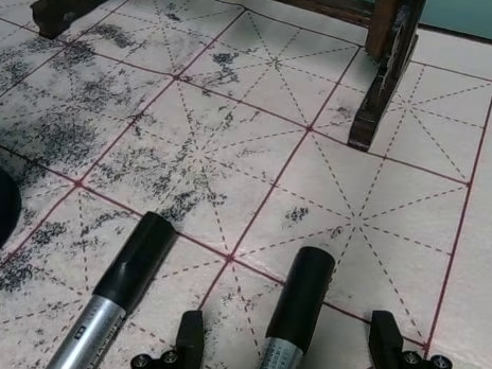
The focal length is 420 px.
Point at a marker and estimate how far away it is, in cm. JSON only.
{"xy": [125, 281], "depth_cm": 18.7}
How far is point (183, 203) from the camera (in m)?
0.230
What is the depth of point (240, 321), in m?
0.192
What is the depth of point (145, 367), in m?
0.132
